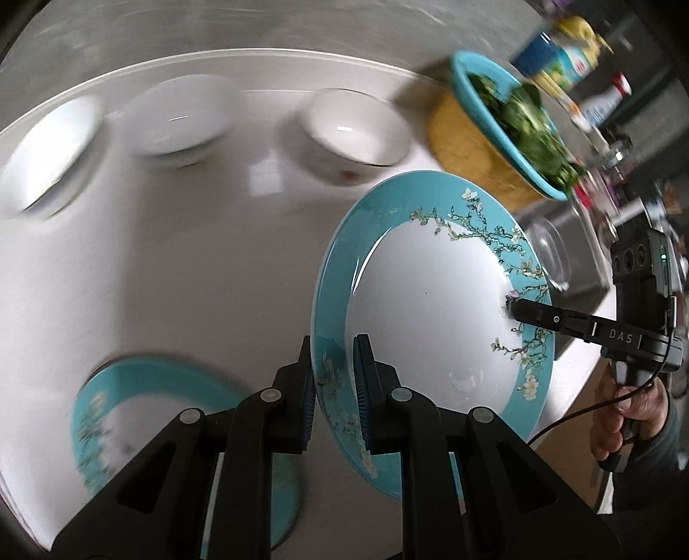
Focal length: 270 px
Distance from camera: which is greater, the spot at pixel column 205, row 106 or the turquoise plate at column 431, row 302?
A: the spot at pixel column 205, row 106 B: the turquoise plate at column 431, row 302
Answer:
A: the spot at pixel column 205, row 106
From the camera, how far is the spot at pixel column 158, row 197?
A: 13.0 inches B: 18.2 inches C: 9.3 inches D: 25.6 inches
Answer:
C: 9.3 inches
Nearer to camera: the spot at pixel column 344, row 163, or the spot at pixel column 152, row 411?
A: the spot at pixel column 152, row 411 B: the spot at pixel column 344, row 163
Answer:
A: the spot at pixel column 152, row 411
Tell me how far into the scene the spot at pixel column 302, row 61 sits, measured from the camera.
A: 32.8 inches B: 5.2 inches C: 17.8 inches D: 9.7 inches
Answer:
D: 9.7 inches
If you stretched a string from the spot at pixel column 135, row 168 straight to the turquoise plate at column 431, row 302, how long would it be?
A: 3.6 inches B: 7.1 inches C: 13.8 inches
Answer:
C: 13.8 inches
